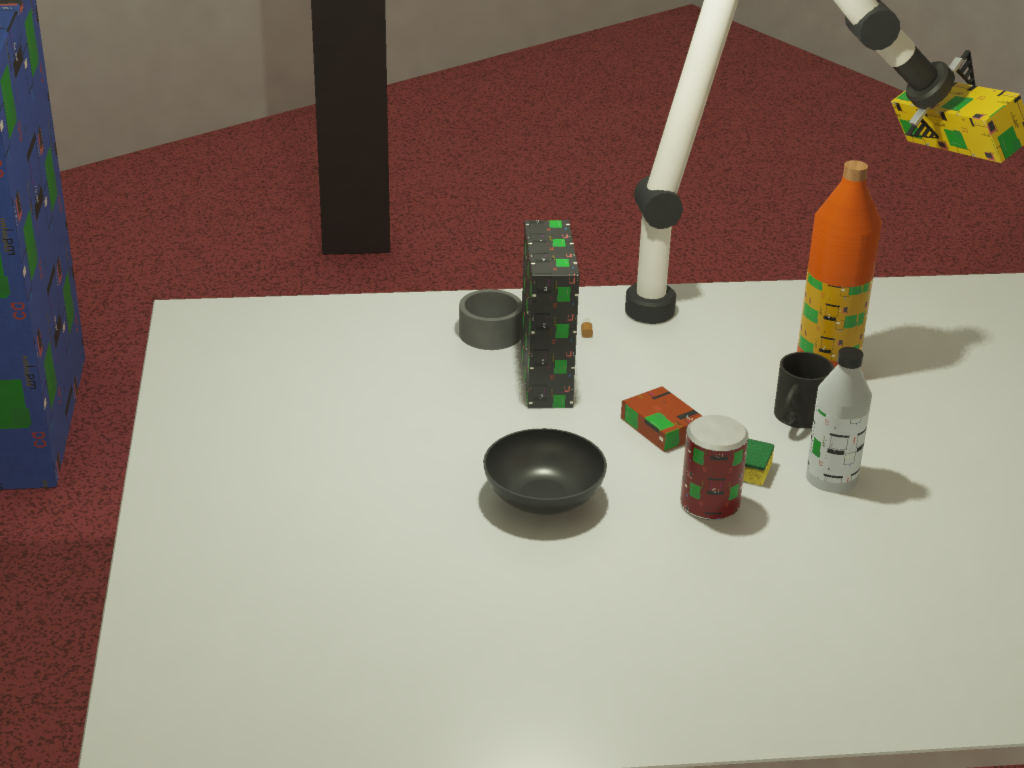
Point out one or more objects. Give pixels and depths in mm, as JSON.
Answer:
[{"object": "box", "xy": [970, 121], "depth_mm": 2255}]

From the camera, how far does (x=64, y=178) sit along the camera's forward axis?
4286 mm

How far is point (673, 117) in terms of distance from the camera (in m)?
2.25

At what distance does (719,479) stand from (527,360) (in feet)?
1.17

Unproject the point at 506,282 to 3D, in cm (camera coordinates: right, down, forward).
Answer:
(-1.3, -23.9, 386.5)

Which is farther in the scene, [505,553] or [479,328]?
[479,328]

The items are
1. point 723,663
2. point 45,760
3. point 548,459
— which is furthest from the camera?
point 45,760

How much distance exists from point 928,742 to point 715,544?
0.37 metres

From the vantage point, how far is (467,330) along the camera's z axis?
2.32 meters

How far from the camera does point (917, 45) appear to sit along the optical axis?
482.2 centimetres

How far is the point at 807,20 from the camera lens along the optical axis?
513.4cm

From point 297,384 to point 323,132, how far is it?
5.467 feet

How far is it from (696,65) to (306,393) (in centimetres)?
68.5

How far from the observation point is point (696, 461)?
195.6 cm

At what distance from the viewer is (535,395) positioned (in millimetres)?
2183

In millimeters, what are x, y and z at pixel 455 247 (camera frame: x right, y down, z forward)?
(-138, -333, 4008)

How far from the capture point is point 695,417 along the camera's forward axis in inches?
83.92

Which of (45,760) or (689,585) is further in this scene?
(45,760)
